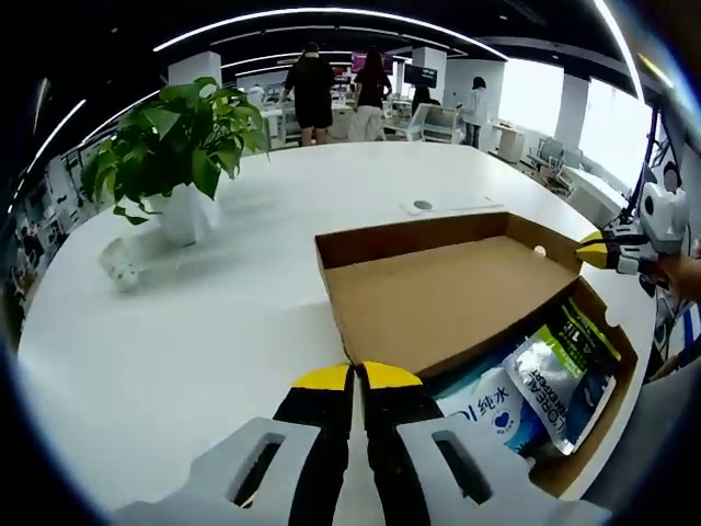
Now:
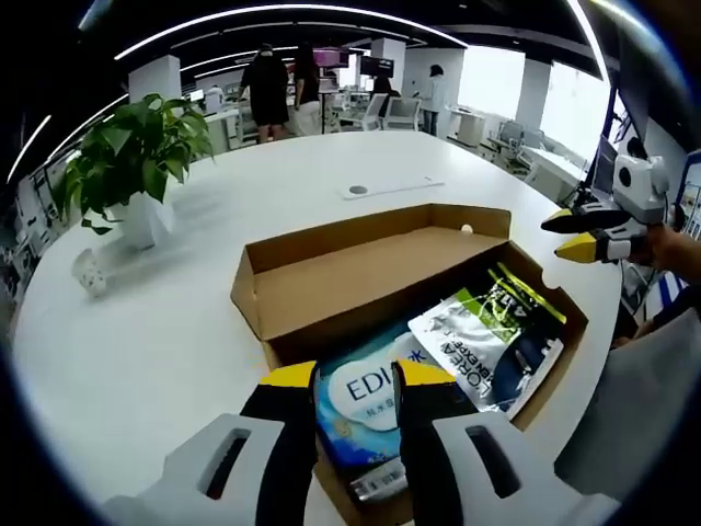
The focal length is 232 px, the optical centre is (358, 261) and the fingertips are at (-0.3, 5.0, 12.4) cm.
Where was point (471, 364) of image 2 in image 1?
[552, 402]
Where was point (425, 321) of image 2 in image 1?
[515, 359]
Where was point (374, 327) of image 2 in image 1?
[463, 364]
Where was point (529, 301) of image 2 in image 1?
[593, 338]
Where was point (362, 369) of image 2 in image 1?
[452, 407]
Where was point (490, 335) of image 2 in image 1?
[564, 372]
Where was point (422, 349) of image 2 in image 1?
[509, 386]
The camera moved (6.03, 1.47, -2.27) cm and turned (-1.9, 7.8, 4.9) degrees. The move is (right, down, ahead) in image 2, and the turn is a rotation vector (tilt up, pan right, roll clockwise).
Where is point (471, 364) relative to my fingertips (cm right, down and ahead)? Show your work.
Same point in image 1: (552, 402)
Lens distortion: too large to triangulate
Estimated depth: about 16.0 cm
Right of the camera: about 9.3 cm
Down from the camera: about 8.5 cm
Offset = (right, down, depth) - fingertips = (9.3, 8.5, 16.0) - (-0.3, 5.0, 12.4) = (9.6, 3.5, 3.6) cm
Between the fingers? no
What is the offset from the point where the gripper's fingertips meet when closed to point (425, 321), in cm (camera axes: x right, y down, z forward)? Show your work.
Same point in image 1: (515, 359)
Lens distortion: too large to triangulate
Estimated depth: about 19.4 cm
Right of the camera: about 5.9 cm
Down from the camera: about 5.3 cm
Offset = (right, down, depth) - fingertips = (5.9, 5.3, 19.4) - (-0.3, 5.0, 12.4) = (6.2, 0.3, 7.0) cm
Between the fingers? no
